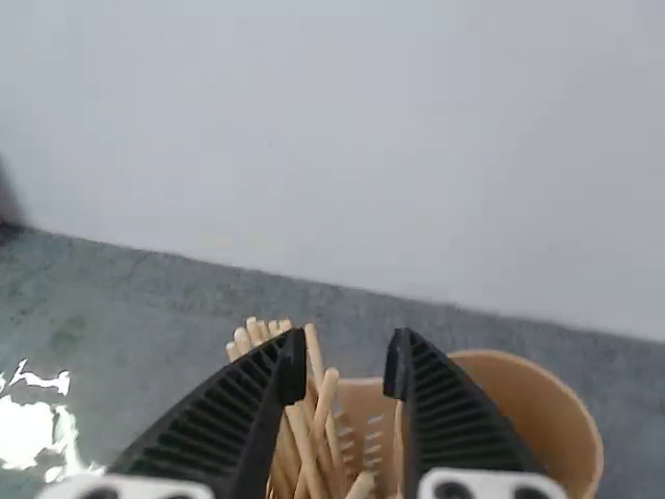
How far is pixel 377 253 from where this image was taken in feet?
1.634

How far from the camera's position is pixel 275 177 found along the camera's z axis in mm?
470

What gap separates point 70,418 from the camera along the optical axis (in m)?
0.371

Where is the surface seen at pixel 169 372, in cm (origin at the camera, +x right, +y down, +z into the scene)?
(-15.0, 10.7, 40.9)

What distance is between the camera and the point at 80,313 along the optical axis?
45.5 centimetres

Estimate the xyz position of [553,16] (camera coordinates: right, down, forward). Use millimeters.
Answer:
(148, -164, 330)

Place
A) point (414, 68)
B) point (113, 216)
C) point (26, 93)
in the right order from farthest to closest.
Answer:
point (113, 216), point (26, 93), point (414, 68)

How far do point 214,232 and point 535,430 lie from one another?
0.413 m

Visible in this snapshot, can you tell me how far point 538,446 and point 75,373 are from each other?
37.2 centimetres

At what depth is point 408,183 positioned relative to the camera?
43.8 centimetres

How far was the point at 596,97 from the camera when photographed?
35.6cm

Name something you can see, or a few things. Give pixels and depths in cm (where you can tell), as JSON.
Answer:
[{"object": "chopsticks", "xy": [302, 417]}, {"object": "tan paper cup", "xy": [540, 417], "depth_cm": 20.8}]

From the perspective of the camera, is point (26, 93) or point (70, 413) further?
point (26, 93)

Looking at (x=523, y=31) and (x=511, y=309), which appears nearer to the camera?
(x=523, y=31)

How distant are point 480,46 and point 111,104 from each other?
349 mm

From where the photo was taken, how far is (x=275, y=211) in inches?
19.56

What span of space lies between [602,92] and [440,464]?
36.1 centimetres

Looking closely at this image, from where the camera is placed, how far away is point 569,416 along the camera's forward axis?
19.3cm
